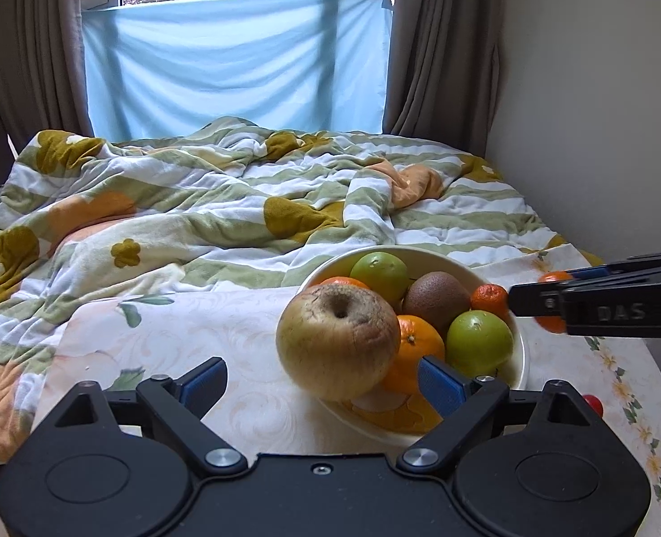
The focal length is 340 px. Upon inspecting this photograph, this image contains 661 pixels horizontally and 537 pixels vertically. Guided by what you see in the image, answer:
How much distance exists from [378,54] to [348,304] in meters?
1.392

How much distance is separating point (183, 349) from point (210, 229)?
0.424m

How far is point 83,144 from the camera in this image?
0.695 meters

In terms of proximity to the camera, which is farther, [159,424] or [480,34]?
[480,34]

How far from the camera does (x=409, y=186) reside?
0.829 meters

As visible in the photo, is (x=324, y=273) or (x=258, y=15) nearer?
(x=324, y=273)

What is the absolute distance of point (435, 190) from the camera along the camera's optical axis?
85.6cm

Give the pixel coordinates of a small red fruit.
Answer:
[594, 405]

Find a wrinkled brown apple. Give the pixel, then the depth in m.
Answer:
[338,342], 0.162 m

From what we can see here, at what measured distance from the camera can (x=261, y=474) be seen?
0.178 ft

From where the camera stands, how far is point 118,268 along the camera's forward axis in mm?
547

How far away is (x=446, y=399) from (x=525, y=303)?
8.9cm

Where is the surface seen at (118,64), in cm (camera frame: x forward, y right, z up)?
(98.2, -86.2, 85.8)

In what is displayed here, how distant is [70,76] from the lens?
805mm

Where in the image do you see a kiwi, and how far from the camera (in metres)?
[435, 297], 0.257 metres

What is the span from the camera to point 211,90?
1169 mm

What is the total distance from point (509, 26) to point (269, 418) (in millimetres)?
1427

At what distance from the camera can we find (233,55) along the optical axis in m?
1.099

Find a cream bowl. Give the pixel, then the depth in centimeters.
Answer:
(520, 344), 23.8 centimeters

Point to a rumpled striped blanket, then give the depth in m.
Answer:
(233, 210), 0.660 m

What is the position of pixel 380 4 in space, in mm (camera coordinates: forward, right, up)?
(1045, 210, 1087)

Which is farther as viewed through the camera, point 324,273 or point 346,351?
point 324,273
